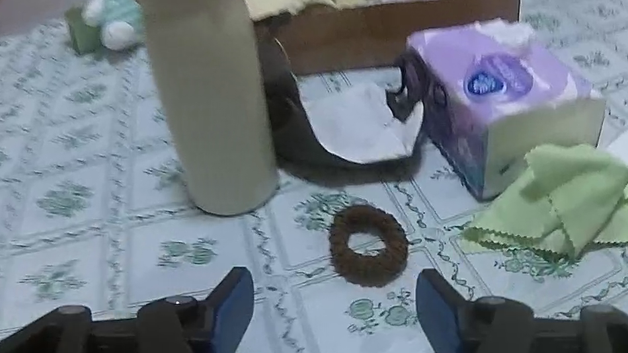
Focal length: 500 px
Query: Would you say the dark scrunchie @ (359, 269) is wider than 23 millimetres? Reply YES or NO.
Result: YES
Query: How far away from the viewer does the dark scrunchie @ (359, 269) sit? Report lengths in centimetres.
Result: approx. 27.4 centimetres
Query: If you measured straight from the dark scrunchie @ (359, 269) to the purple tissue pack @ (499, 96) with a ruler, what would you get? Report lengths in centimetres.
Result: approx. 13.5 centimetres
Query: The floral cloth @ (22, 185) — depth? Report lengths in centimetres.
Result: approx. 36.6 centimetres
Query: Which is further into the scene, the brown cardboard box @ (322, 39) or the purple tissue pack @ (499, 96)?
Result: the brown cardboard box
